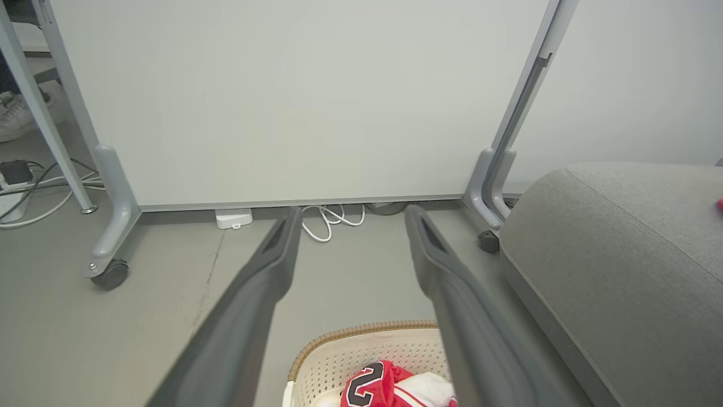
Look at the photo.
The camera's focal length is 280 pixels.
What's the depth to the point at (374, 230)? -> Looks like 81.2 centimetres.
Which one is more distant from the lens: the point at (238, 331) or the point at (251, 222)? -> The point at (251, 222) is farther.
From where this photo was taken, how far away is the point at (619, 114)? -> That's 80.4 centimetres.
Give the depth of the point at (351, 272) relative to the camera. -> That's 67.9 centimetres.
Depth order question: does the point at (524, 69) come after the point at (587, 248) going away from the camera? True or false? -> True.
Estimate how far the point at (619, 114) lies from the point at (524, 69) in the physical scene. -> Close to 41.0 centimetres.
